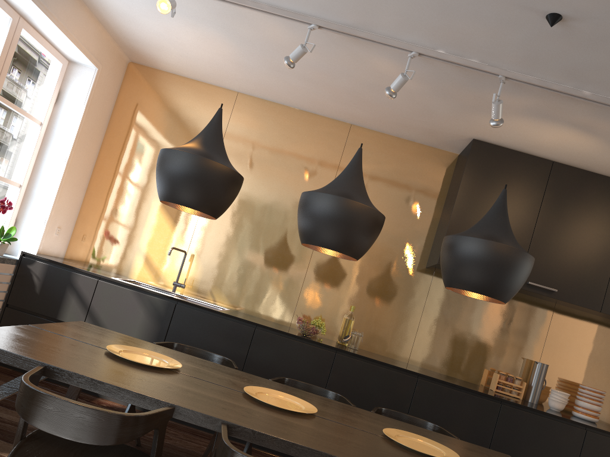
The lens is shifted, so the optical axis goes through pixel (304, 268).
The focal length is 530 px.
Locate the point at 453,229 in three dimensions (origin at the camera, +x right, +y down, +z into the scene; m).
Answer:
(1.17, -0.30, 4.16)

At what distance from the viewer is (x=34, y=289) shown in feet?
13.2

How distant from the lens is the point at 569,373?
14.8 ft

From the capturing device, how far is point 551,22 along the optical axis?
97.9 inches

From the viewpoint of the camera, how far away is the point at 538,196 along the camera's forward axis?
13.6 feet

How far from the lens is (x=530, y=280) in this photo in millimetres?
4111

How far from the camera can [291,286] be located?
4656 mm

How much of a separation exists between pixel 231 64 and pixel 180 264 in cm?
175

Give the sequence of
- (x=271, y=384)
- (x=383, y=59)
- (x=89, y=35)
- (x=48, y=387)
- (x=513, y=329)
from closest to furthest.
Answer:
1. (x=271, y=384)
2. (x=383, y=59)
3. (x=48, y=387)
4. (x=89, y=35)
5. (x=513, y=329)

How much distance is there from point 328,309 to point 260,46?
219 cm

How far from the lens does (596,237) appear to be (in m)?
4.11

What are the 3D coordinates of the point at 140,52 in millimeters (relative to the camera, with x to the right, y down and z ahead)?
(-1425, -1865, 4556)

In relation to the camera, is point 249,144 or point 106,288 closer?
point 106,288

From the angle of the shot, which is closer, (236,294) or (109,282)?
(109,282)

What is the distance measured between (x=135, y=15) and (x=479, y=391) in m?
3.73

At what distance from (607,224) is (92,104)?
170 inches

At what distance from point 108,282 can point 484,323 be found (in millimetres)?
3129

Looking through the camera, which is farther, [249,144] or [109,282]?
[249,144]

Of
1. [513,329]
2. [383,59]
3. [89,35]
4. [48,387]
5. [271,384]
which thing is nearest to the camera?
[271,384]

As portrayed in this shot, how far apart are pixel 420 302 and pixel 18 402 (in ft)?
11.5

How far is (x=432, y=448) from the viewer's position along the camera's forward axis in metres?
2.44

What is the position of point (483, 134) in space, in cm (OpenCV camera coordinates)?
(139, -104, 409)

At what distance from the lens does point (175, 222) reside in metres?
4.74
